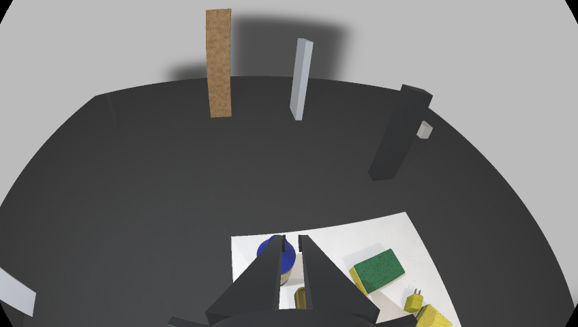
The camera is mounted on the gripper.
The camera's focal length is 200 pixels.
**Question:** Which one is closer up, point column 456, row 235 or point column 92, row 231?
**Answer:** Point column 92, row 231

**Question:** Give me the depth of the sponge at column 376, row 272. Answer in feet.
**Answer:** 1.2ft

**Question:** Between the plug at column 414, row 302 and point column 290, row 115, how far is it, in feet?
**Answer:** 8.9ft

